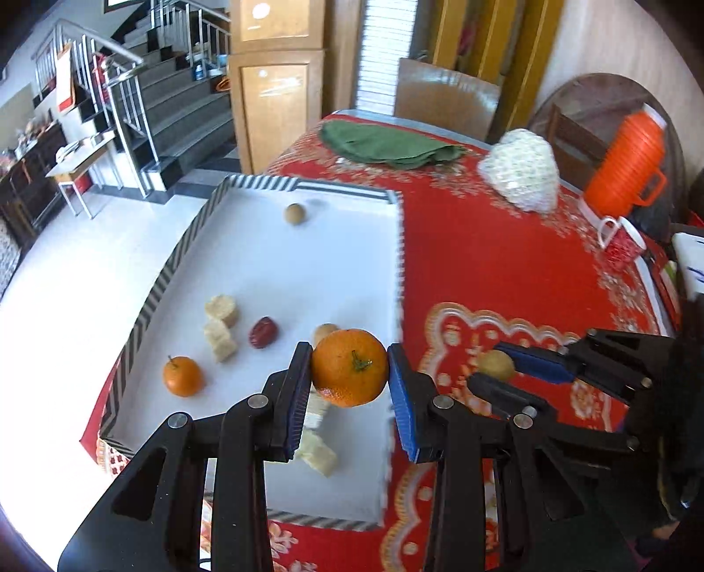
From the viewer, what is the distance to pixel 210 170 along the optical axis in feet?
5.569

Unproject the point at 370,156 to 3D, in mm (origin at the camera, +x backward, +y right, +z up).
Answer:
(-412, 36, 217)

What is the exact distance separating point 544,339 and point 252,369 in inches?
12.03

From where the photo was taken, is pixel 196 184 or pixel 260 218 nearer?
pixel 260 218

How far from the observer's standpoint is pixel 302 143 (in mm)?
439

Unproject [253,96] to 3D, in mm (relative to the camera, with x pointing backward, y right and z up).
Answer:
(-866, -396, 791)

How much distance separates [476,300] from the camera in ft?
0.886

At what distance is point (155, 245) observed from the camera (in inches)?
49.89

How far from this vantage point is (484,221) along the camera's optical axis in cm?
35.2

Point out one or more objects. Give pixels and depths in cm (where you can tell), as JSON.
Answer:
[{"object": "orange tangerine", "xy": [350, 373], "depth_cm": 10.1}, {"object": "red cup", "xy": [623, 244]}, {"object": "orange jug", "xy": [627, 170]}, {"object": "lone longan", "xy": [295, 214], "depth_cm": 29.2}, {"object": "green cloth", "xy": [387, 143], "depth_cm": 41.8}, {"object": "red date", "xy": [263, 332], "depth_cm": 21.0}]

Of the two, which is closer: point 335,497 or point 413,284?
point 335,497

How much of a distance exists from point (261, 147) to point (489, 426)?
129.0 cm

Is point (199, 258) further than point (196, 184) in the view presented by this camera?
No

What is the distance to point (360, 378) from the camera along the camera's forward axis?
3.99 inches

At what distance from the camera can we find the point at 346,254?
28.5 centimetres

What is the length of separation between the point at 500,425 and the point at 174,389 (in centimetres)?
20.5

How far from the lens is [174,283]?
0.234m

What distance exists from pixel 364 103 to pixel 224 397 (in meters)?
1.110
